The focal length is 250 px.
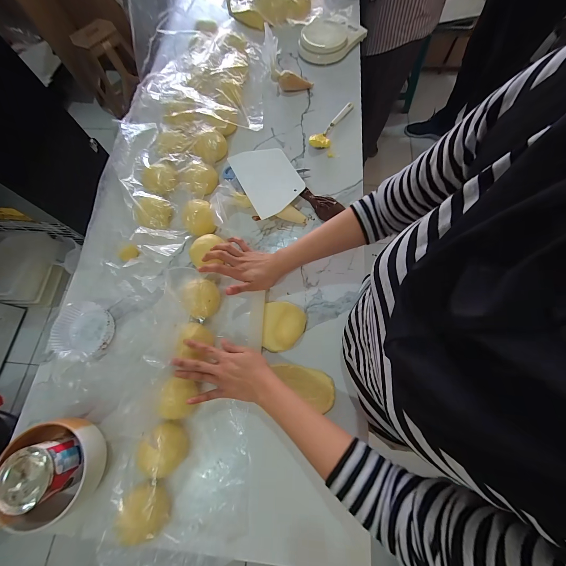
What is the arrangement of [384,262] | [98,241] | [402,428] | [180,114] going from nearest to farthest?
[402,428] → [384,262] → [98,241] → [180,114]

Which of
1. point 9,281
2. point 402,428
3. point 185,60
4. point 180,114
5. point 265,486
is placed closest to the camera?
point 402,428

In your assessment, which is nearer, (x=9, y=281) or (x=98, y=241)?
(x=98, y=241)

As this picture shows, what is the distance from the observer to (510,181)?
0.168 metres

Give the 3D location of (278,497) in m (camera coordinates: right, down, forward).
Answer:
(-0.006, 0.328, 0.383)

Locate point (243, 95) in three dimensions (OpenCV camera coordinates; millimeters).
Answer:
(-100, -480, 640)

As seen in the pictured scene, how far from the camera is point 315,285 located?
0.497 metres

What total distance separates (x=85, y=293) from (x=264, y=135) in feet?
1.752

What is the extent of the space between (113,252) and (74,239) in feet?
3.510

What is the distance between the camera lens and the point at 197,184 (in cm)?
52.7

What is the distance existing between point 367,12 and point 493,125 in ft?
3.249

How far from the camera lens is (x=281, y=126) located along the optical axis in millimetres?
623

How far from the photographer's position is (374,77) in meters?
1.022

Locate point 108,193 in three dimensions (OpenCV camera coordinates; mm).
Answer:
(-374, -192, 538)

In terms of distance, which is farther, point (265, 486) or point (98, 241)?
point (98, 241)

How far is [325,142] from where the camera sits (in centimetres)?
59.1

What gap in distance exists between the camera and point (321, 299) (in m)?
0.487

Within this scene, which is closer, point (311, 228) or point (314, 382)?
point (314, 382)

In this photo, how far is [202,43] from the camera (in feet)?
2.248

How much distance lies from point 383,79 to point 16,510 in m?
1.547

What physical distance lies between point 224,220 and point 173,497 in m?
0.464

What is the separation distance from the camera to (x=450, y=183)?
26.6cm

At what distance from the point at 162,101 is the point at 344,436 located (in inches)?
30.62
